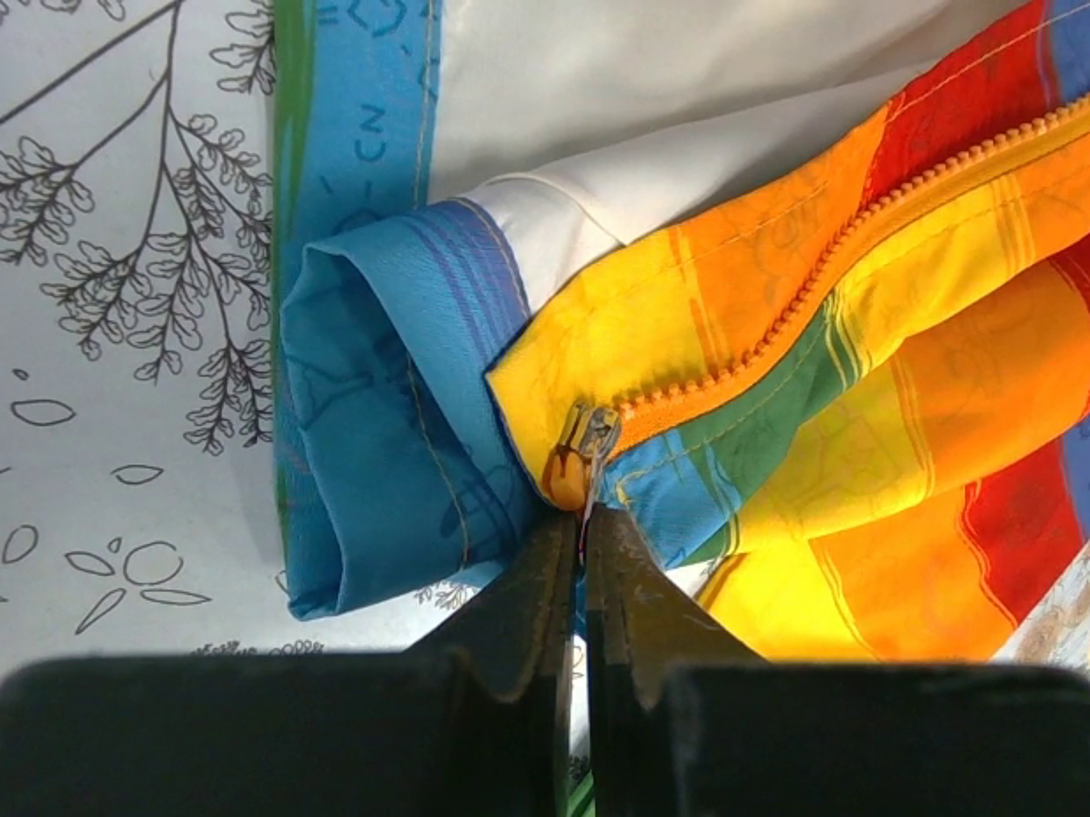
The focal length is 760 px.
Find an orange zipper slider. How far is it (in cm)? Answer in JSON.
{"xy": [578, 455], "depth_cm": 13.5}
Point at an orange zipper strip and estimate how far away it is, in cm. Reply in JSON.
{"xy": [909, 196], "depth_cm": 17.0}
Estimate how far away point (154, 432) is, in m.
0.114
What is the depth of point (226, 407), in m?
0.118
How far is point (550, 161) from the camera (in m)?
0.131
